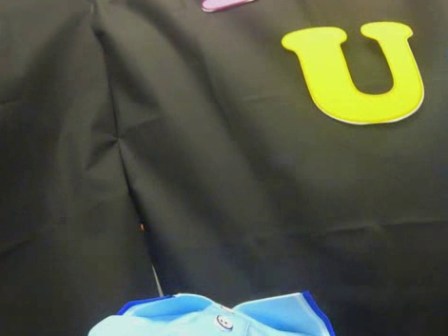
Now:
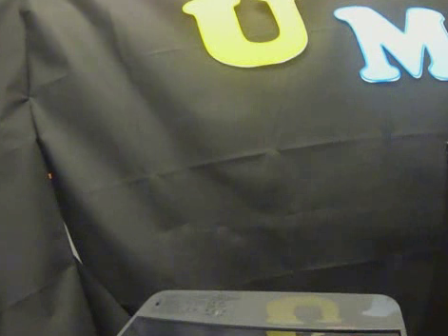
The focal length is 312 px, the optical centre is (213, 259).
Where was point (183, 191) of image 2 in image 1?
[280, 258]
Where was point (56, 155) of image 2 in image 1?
[149, 208]
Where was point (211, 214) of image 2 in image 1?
[306, 283]
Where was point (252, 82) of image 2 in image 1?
[360, 143]
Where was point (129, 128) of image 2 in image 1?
[228, 186]
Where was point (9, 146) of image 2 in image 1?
[99, 197]
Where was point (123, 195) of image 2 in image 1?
[218, 256]
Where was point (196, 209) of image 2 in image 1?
[291, 277]
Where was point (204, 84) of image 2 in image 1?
[308, 141]
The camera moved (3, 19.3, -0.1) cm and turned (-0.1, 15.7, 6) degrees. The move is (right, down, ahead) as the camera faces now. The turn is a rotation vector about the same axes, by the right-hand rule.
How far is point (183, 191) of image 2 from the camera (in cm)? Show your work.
Same point in image 1: (280, 258)
Lens distortion: too large to triangulate
Estimated depth ≈ 80.4 cm
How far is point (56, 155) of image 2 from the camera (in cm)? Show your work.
Same point in image 1: (149, 208)
Lens distortion: too large to triangulate
Estimated depth ≈ 69.8 cm
